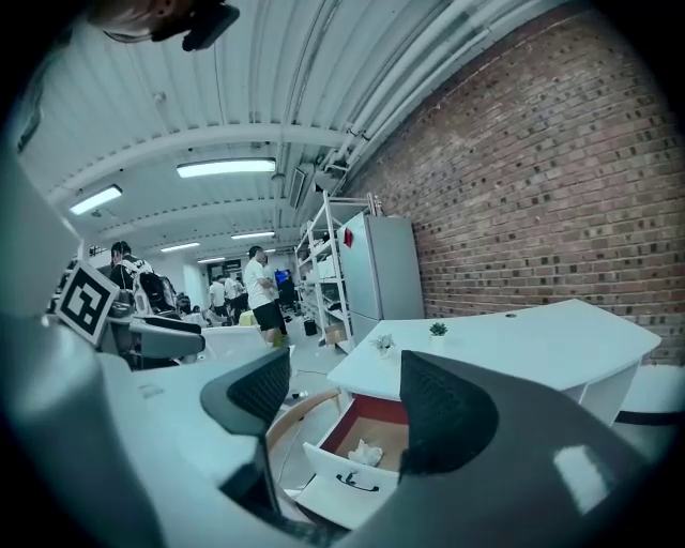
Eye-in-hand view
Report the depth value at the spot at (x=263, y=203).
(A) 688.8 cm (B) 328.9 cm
B
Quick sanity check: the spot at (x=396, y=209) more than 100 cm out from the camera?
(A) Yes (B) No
A
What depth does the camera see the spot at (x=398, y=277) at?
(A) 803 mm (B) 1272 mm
B
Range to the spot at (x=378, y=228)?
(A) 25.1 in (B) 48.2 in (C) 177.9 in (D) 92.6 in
B
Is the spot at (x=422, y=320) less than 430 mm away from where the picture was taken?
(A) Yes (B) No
B
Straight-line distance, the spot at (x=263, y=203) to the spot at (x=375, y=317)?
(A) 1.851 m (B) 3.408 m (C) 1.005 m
B
